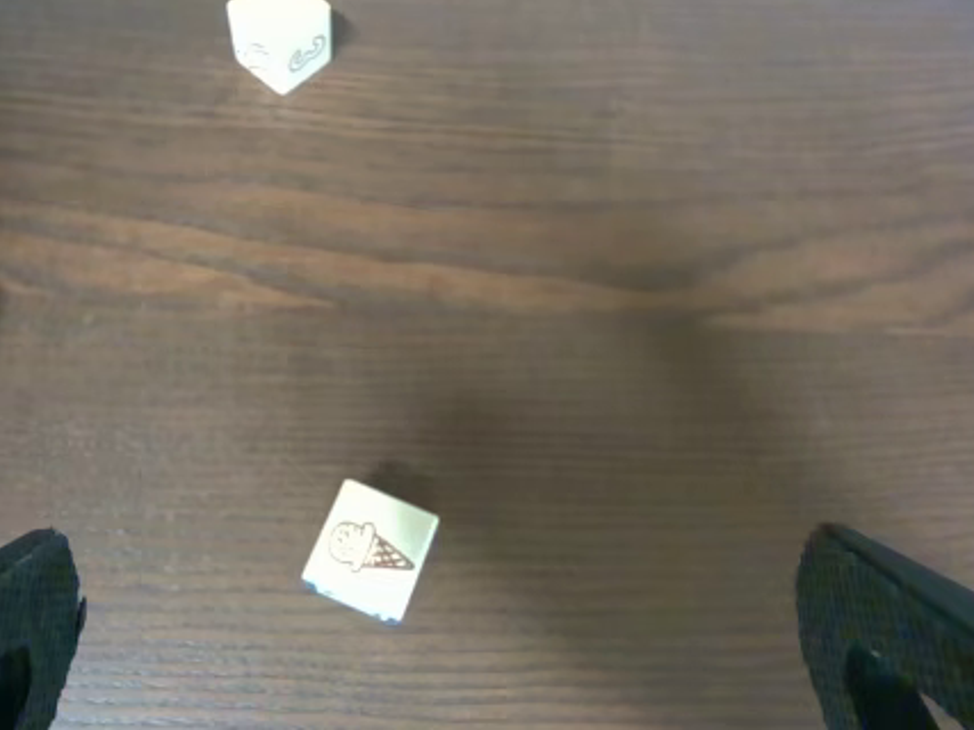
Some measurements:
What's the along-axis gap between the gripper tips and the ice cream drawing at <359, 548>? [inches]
around 3.5 inches
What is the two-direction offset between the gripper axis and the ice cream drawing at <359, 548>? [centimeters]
left: 1.9 centimeters, then down: 7.4 centimeters
